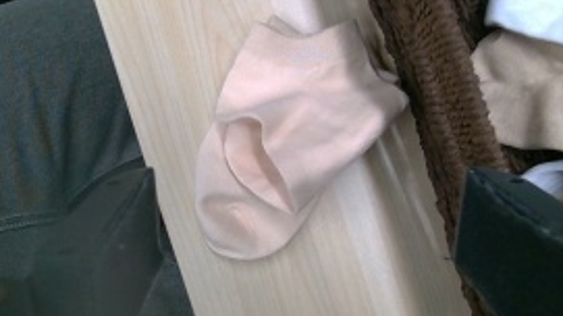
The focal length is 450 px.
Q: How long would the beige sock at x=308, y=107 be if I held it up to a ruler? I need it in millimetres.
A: It's about 145 millimetres long.
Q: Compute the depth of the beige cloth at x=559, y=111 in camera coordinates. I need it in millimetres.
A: It's about 240 millimetres away.
